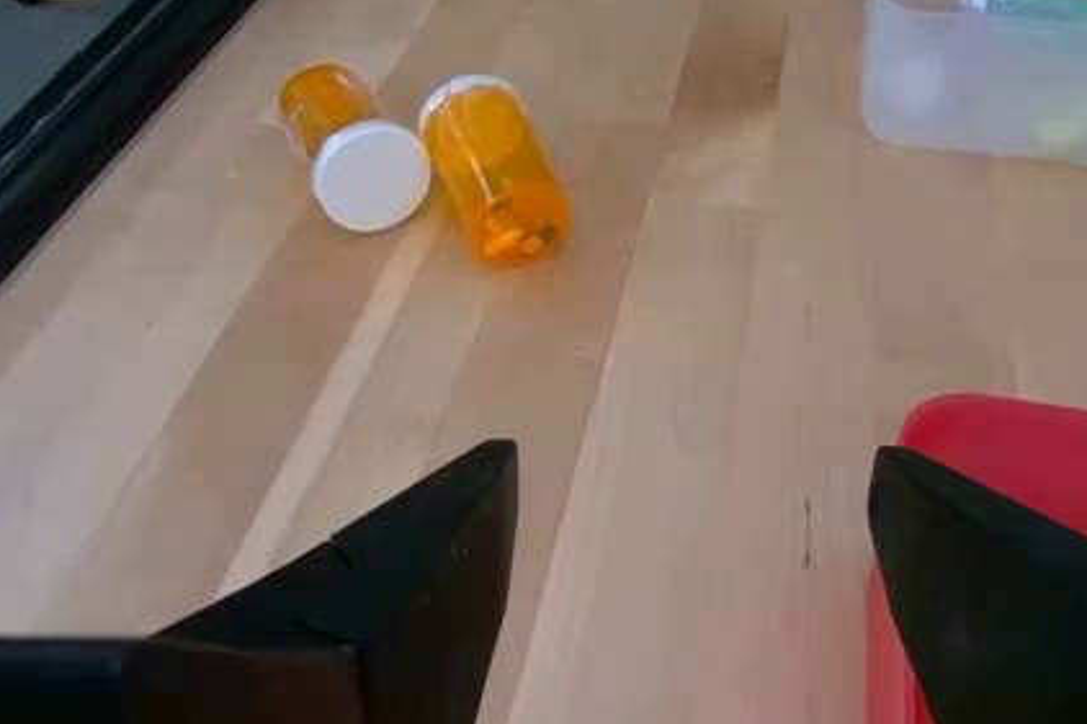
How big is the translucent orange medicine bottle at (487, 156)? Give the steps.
Real size ~ 7.5 cm
Endpoints: (451, 84), (538, 257)
Size in the image = sqrt((538 - 451)**2 + (257 - 84)**2) = 194 px
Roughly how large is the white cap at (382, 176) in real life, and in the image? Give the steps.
Real size ~ 4.5 cm
Endpoints: (312, 176), (428, 176)
Size in the image = 428 - 312 = 116 px
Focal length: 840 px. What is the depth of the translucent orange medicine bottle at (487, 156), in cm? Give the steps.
Distance from the camera = focal length * real size / size in the image = 840 * 7.5 / 194 = 32.5 cm
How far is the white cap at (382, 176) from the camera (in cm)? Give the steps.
Distance from the camera = focal length * real size / size in the image = 840 * 4.5 / 116 = 32.6 cm
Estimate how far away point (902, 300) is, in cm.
31.4
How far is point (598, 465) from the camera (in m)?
0.270
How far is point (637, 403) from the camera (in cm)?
28.5
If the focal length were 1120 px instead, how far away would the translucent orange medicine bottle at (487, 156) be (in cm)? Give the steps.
Distance from the camera = focal length * real size / size in the image = 1120 * 7.5 / 194 = 43.3 cm
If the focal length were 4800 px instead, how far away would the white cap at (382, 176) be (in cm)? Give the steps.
Distance from the camera = focal length * real size / size in the image = 4800 * 4.5 / 116 = 186.2 cm
